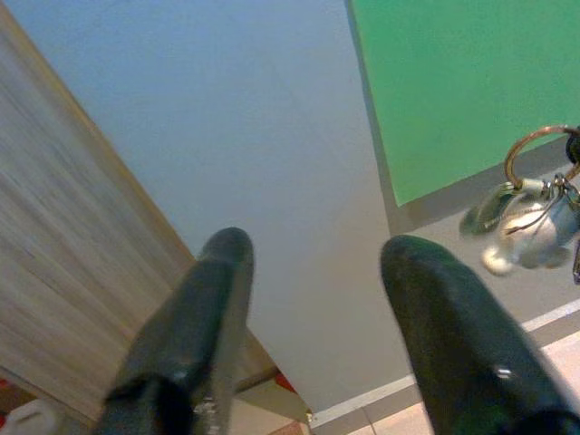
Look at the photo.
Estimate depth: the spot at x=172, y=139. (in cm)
40.1 centimetres
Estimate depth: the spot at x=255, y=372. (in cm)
94.7 centimetres
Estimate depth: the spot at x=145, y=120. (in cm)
38.2 centimetres
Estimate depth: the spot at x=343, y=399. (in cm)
82.9 centimetres
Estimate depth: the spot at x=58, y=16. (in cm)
31.3 centimetres
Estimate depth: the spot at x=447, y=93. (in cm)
42.8 centimetres
